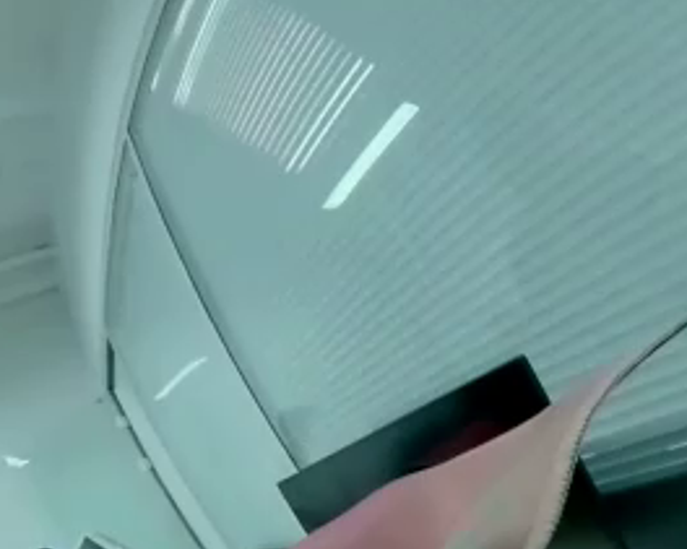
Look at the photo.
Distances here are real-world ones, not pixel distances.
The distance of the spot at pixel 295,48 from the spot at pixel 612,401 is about 28.2 inches.
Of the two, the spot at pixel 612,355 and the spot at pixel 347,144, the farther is the spot at pixel 347,144.
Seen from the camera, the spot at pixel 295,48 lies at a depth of 26.4 inches.
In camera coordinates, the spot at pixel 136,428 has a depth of 100.6 inches.
